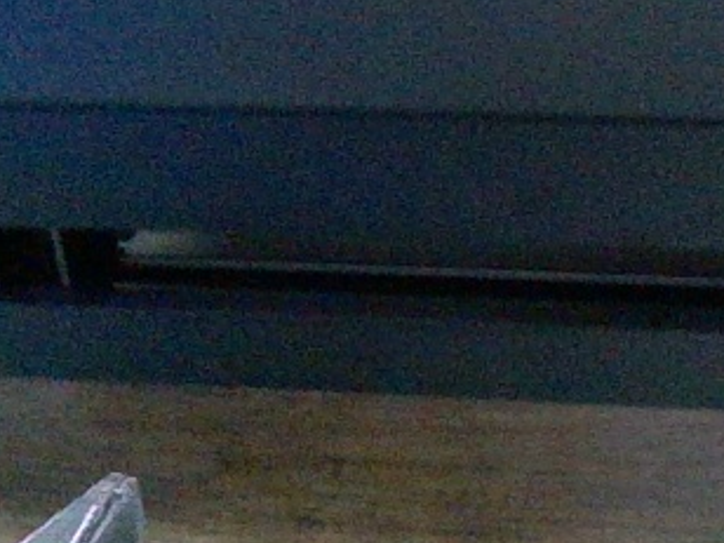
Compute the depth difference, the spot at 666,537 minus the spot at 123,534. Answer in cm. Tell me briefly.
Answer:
By about 27.7 centimetres.
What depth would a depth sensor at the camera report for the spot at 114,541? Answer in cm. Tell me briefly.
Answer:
Maybe 9.4 centimetres.
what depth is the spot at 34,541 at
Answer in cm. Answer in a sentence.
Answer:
It's 8.7 centimetres away.
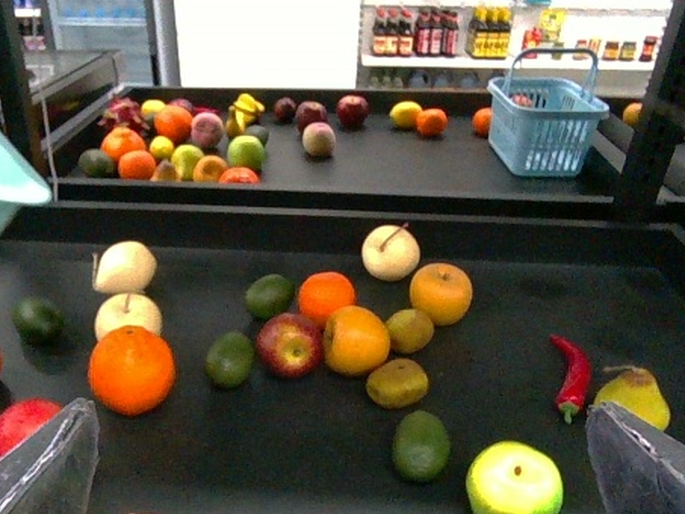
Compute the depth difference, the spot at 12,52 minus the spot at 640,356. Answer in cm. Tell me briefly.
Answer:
By about 13.5 centimetres.
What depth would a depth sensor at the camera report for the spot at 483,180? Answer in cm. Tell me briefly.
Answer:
Maybe 138.2 centimetres.
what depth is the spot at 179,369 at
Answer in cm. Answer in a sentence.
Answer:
It's 74.7 centimetres away.
